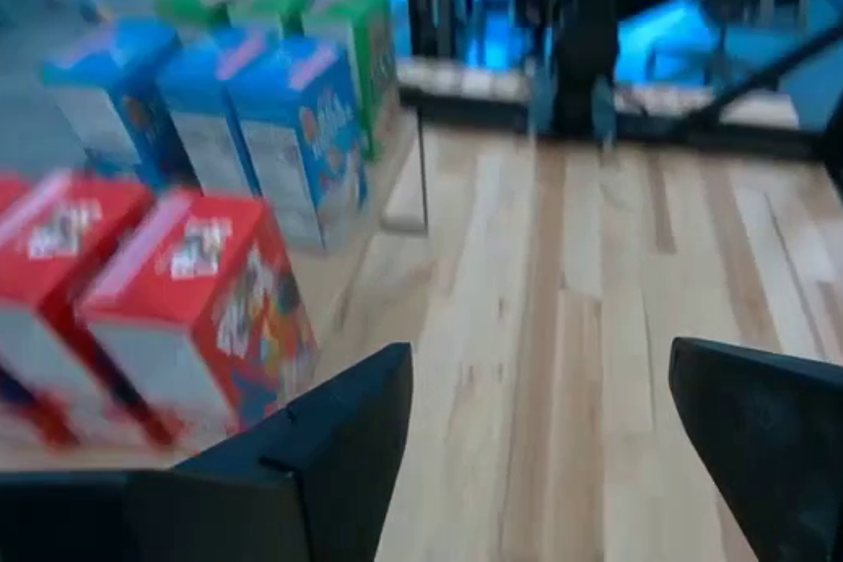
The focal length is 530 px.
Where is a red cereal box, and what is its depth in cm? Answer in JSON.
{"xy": [36, 258], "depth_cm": 19.3}
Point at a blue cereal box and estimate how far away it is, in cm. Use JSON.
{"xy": [293, 95], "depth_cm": 29.1}
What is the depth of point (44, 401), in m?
0.24
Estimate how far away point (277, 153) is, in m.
0.32
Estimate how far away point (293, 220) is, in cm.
35.5
